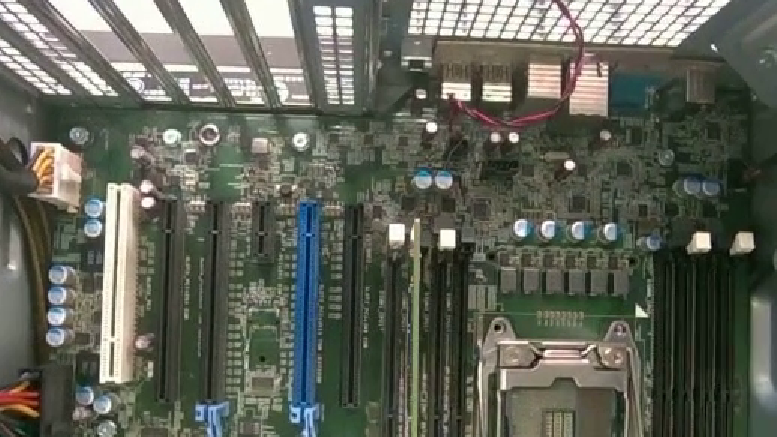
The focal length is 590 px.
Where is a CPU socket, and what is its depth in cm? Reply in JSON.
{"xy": [558, 425], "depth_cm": 27.0}
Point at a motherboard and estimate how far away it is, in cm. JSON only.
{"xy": [329, 320], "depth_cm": 27.0}
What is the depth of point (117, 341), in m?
0.25
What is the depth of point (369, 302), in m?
0.27
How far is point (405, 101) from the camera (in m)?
0.27
